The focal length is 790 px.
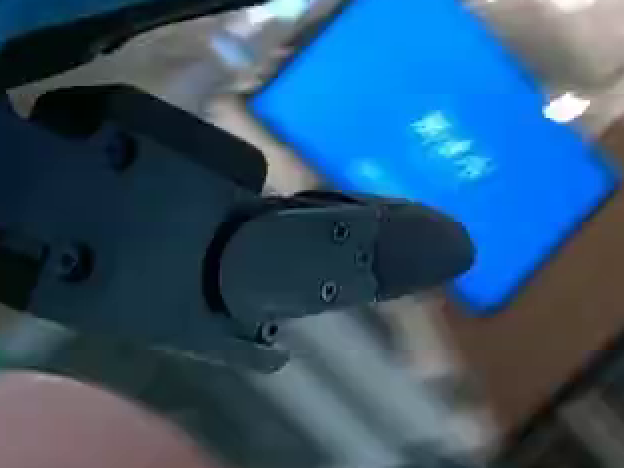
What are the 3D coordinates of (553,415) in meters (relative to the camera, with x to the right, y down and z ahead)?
(1.131, 0.849, 3.644)

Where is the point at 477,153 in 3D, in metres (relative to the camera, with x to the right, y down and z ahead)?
(0.303, -0.148, 1.410)

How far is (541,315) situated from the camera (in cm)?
362.4

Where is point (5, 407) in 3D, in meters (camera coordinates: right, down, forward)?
(-0.105, 0.059, 0.294)

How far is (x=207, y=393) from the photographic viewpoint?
1.608 m

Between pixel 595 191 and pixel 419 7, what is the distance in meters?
0.471

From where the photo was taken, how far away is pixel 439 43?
1.392m

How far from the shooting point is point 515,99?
139.5 cm

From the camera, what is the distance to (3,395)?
290 mm

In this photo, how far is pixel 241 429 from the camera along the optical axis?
63.21 inches

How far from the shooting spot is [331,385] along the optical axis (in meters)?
1.582

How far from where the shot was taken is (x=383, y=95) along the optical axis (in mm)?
1409

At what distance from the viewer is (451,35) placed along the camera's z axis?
139.0 cm
